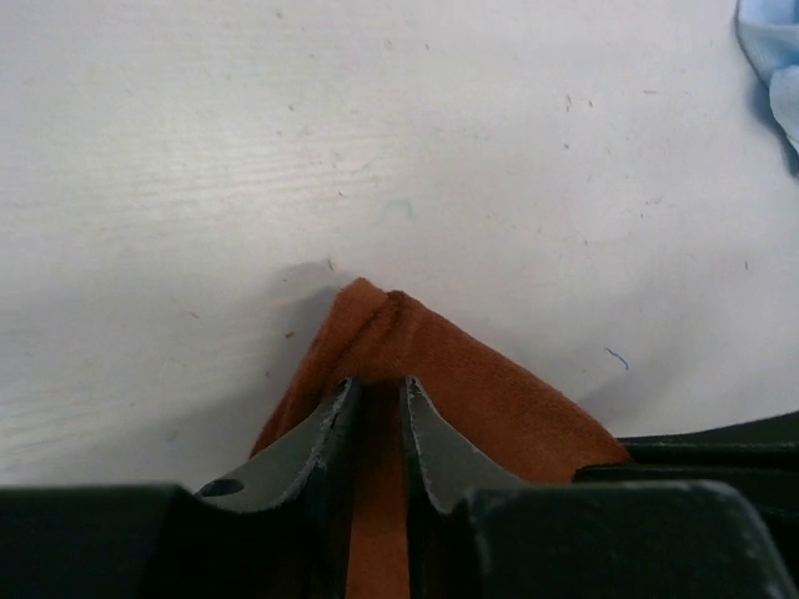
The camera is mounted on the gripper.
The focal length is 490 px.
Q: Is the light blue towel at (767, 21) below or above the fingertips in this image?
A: Above.
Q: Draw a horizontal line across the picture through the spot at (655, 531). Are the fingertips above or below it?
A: Above.
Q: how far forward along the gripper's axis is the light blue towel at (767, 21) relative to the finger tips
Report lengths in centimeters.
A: 24.3 cm.
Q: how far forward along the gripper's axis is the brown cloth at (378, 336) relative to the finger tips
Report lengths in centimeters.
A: 0.9 cm.
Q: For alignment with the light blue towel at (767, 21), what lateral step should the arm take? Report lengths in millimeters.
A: 230 mm to the right.
